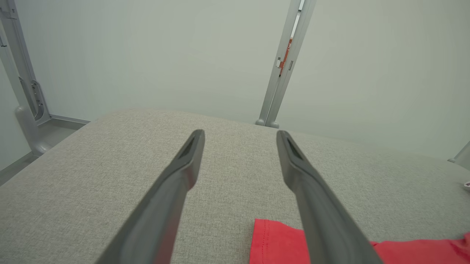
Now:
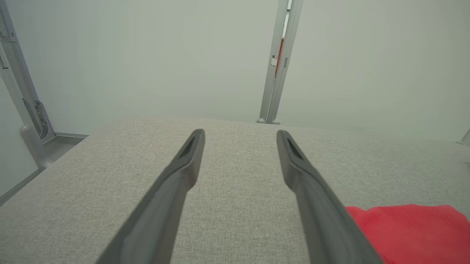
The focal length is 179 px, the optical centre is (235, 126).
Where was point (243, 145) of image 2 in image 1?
[243, 148]
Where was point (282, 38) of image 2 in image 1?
[291, 38]
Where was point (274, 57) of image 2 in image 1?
[280, 59]
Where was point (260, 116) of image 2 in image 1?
[260, 117]
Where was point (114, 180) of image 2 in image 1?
[111, 176]
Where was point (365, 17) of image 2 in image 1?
[375, 27]
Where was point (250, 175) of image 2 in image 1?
[248, 181]
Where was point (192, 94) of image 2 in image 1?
[193, 88]
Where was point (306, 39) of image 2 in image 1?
[314, 43]
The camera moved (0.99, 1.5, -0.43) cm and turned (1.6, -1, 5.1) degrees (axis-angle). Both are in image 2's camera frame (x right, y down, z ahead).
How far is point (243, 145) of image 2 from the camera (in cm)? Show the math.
Same point in image 1: (243, 148)
Lens distortion: small
Without the rotation = (243, 148) rotated by (-1.6, 1, -5.1) degrees = (248, 152)
Parallax in y = 152 - 145 = 7 px, too small to triangulate
Depth by eye ≈ 36.2 cm
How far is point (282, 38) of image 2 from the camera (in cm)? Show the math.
Same point in image 1: (291, 38)
Lens distortion: small
Without the rotation = (291, 38) rotated by (-1.6, 1, -5.1) degrees = (286, 39)
Parallax in x = 286 - 282 = 4 px, too small to triangulate
Depth by eye ≈ 64.9 cm
